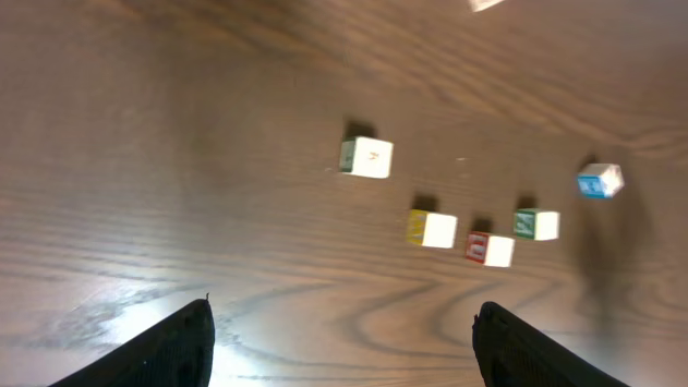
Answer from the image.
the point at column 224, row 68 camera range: 26.2 centimeters
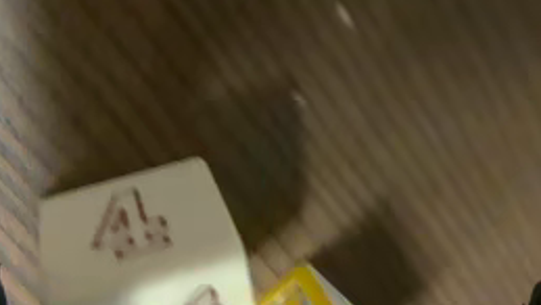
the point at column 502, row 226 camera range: 16.2 centimeters
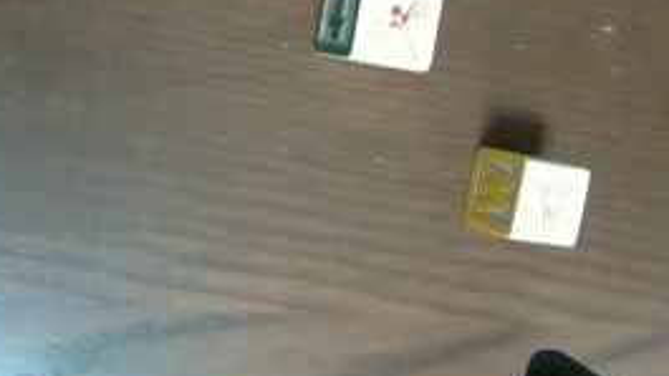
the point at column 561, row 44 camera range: 34.3 centimeters
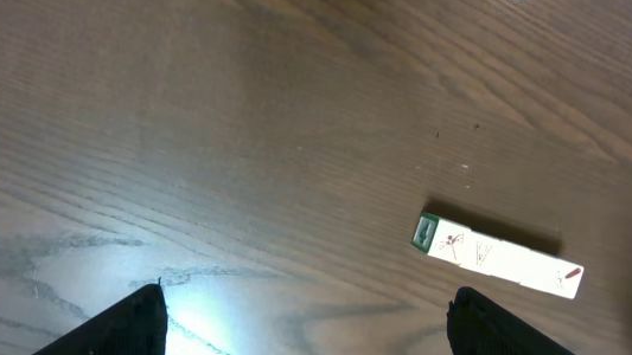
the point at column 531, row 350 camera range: 6.4 centimeters
